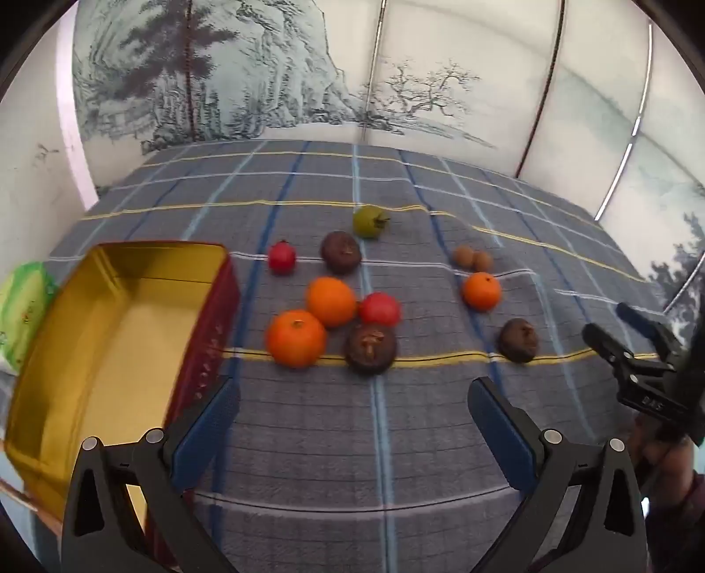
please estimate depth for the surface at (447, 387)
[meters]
0.191
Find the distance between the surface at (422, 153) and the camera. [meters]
0.662
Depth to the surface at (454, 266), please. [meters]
0.310
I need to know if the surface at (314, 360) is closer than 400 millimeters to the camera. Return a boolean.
True
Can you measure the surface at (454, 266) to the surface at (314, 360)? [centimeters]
20.8
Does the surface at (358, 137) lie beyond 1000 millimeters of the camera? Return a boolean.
False
